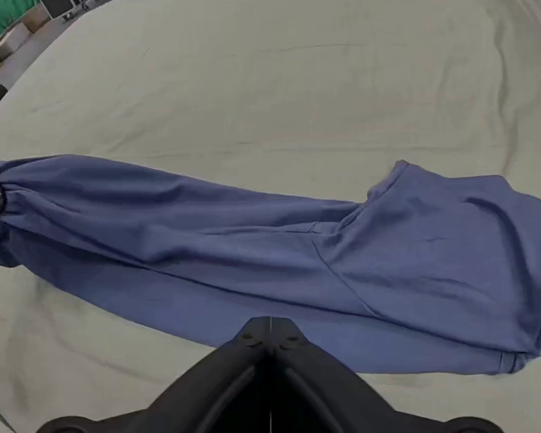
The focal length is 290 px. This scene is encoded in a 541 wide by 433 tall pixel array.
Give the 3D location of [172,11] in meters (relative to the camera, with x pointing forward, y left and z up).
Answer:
(0.672, 0.282, 0.581)

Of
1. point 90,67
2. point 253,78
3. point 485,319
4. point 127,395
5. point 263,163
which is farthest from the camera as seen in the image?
point 90,67

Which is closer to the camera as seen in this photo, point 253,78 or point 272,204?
point 272,204

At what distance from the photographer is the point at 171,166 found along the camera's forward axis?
35.2 centimetres

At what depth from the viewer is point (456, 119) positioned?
0.30 m

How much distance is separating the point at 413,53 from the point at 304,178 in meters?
0.29

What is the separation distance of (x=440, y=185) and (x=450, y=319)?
0.13m

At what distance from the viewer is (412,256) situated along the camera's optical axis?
236 mm

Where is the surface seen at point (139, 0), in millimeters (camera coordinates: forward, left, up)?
(875, 521, 848)

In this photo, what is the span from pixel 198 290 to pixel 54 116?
0.58m

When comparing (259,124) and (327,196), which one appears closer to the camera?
(327,196)

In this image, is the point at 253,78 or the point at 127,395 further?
the point at 253,78

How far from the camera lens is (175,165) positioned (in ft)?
1.16

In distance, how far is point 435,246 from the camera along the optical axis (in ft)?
0.78

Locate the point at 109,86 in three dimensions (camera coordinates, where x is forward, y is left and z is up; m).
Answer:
(0.512, 0.337, 0.267)

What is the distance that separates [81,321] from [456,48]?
2.146 feet

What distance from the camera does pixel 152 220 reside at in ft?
0.96

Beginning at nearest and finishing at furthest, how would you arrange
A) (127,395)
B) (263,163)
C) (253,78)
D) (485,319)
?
(485,319) < (127,395) < (263,163) < (253,78)

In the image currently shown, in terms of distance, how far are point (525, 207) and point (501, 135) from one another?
10.8 centimetres

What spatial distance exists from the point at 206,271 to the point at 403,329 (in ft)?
0.60

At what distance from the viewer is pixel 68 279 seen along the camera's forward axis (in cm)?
29.8

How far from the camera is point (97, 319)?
0.897 feet

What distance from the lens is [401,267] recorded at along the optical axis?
0.23m
